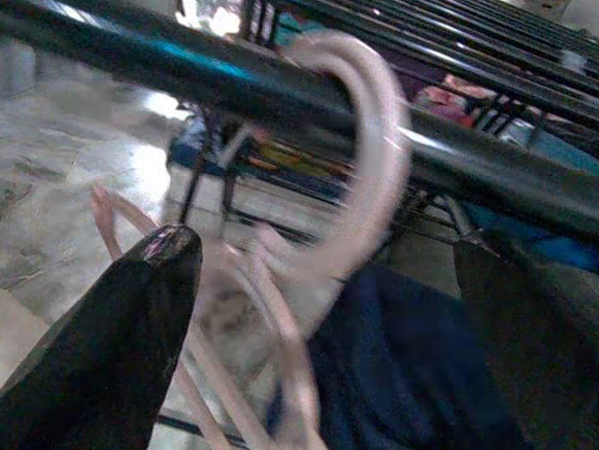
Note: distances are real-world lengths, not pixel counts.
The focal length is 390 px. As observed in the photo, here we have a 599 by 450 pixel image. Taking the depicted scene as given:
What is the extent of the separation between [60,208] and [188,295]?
119.4 cm

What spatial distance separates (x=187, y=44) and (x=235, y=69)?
0.014 m

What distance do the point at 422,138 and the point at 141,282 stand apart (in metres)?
0.070

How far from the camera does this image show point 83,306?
0.210 feet

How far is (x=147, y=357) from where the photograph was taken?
0.228ft

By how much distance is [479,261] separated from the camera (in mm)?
91

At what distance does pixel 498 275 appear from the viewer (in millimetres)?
81

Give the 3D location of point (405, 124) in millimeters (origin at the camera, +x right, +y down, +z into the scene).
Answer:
(25, -23, 91)

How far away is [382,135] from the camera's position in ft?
0.292

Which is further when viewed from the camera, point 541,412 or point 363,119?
point 363,119

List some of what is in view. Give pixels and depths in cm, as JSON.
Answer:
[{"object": "rack rail", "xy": [231, 82], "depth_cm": 9.5}]

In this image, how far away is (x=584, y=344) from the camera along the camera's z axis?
0.058m

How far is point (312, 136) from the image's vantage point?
0.318 ft

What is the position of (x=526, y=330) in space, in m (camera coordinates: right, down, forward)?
(0.041, 0.019, 0.071)

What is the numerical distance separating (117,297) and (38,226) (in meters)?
1.156

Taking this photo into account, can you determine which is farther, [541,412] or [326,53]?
[326,53]

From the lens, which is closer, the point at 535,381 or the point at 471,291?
the point at 535,381

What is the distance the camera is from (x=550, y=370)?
0.213ft
